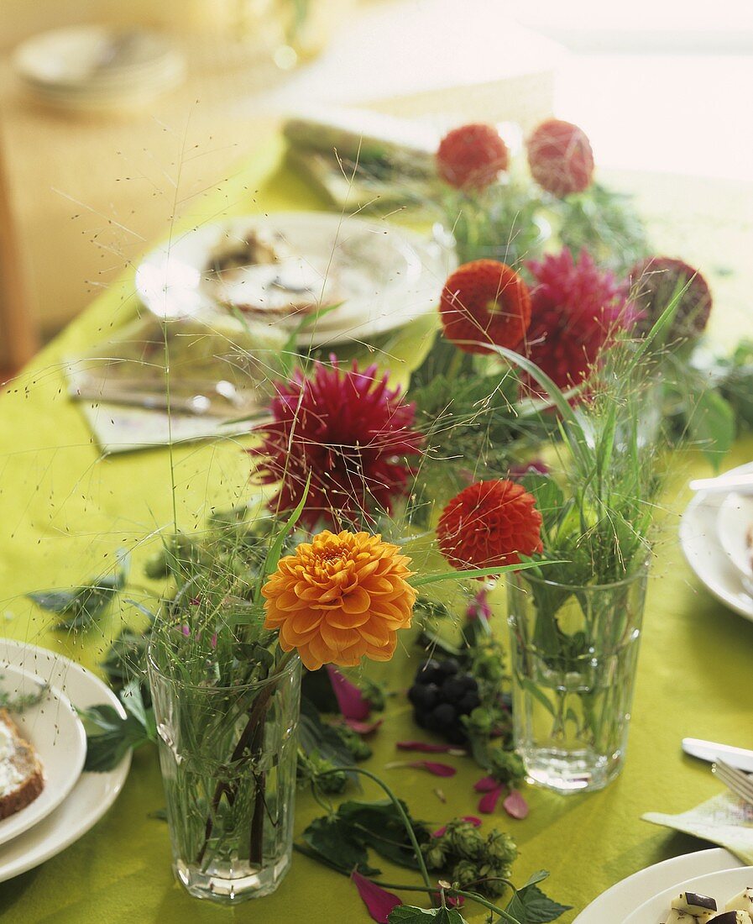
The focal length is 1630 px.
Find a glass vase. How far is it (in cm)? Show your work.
Position in the image: (228, 779)
Edge pixels: (222, 686), (236, 903)
Apparent size = √((236 - 222)² + (903 - 686)²) = 217 px
True size ≈ 11.5 cm
Depth = focal length × true size / apparent size = 1630 × 11.5 / 217 = 86.4 cm
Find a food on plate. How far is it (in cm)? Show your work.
Position in the image: (246, 252)
Edge pixels: (209, 260), (283, 243)
Apparent size = √((283 - 209)² + (260 - 243)²) = 76 px
True size ≈ 7.2 cm
Depth = focal length × true size / apparent size = 1630 × 7.2 / 76 = 154.4 cm
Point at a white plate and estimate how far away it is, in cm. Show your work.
Position in the image: (332, 259)
Edge pixels: (138, 270), (452, 270)
Apparent size = 452 - 138 = 314 px
True size ≈ 28.8 cm
Depth = focal length × true size / apparent size = 1630 × 28.8 / 314 = 149.5 cm
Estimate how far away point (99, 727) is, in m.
0.982
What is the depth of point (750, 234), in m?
1.564
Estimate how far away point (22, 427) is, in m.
1.327
